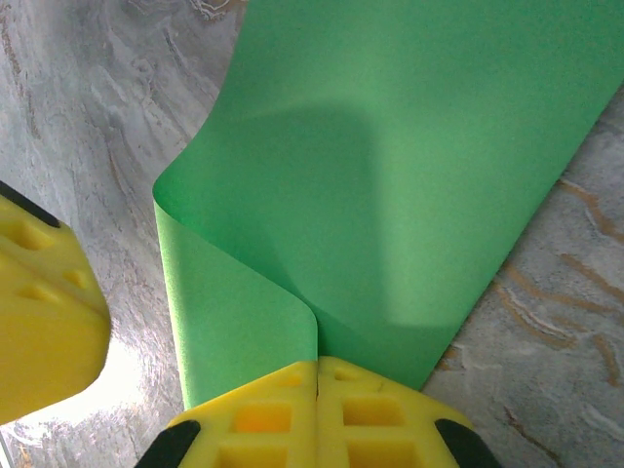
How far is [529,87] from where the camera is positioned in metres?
0.071

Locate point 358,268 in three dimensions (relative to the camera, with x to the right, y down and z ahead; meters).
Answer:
(0.011, 0.008, 0.091)

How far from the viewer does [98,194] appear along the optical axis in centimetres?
16.6

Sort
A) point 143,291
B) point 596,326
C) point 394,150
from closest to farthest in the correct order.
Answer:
1. point 596,326
2. point 394,150
3. point 143,291

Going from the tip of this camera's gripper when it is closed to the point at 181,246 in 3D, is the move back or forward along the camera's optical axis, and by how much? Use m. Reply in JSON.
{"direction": "forward", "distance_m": 0.030}

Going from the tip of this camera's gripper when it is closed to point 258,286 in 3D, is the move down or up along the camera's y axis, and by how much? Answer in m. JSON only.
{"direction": "up", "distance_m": 0.021}

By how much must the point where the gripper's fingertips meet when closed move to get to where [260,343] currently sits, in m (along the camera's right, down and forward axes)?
(-0.015, -0.006, 0.010)

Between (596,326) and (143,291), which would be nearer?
(596,326)

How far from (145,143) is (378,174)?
0.101 meters

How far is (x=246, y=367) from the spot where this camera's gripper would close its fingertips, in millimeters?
23

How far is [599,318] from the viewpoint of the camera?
0.215ft

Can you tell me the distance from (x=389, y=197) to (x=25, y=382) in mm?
78

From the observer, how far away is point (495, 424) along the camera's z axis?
7.4cm

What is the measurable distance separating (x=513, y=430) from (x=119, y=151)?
0.534 ft

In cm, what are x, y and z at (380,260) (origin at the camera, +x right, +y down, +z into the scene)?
(1.5, 0.6, 8.7)

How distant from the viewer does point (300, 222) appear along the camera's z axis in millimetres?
101

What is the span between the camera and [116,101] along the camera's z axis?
0.525ft

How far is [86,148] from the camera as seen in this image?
17.4 centimetres

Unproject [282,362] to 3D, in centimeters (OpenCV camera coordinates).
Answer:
(-0.8, 3.4, 10.0)

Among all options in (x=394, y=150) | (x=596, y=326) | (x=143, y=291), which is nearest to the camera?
(x=596, y=326)

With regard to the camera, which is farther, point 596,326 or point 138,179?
point 138,179

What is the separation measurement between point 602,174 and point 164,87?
13.7cm

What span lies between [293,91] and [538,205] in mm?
67

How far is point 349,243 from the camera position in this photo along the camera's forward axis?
9.2 cm

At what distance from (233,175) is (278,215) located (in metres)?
0.022

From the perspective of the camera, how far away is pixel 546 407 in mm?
69

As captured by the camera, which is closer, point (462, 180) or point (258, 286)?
point (462, 180)
